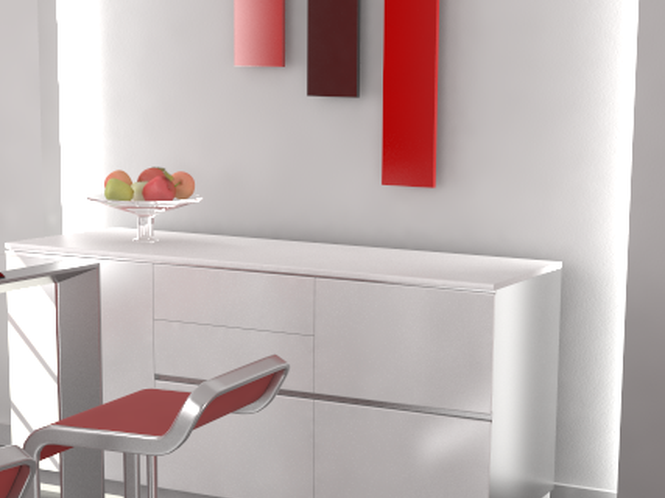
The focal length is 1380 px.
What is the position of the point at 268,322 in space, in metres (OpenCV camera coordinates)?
(-0.20, 0.24, 4.43)

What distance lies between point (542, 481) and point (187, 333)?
50.1 inches

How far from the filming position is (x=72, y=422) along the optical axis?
295 cm

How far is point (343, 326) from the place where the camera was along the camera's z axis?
4.30 m

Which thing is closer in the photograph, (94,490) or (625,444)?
(94,490)

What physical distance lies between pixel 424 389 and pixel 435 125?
1.04 m

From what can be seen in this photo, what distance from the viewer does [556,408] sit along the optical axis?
4.71 metres

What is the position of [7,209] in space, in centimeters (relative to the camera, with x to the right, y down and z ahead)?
(-124, -15, 549)

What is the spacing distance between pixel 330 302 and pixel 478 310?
0.50 metres

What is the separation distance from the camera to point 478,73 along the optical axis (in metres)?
4.73

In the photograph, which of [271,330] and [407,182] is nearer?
[271,330]

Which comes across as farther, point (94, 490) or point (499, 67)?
point (499, 67)

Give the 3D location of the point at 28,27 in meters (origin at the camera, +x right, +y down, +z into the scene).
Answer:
(-1.11, -0.82, 5.35)

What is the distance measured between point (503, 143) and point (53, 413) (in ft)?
5.92

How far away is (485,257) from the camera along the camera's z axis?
15.3 ft

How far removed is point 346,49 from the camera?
4.90 metres

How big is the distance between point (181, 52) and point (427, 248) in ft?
4.00

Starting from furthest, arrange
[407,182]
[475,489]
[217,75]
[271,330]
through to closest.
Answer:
[217,75] → [407,182] → [271,330] → [475,489]

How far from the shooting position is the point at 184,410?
9.17 feet

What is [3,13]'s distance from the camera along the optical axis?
540 centimetres

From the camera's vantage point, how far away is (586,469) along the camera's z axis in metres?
4.68

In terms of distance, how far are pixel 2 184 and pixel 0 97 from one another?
1.08 feet

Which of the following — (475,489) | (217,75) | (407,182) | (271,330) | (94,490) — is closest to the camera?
(94,490)
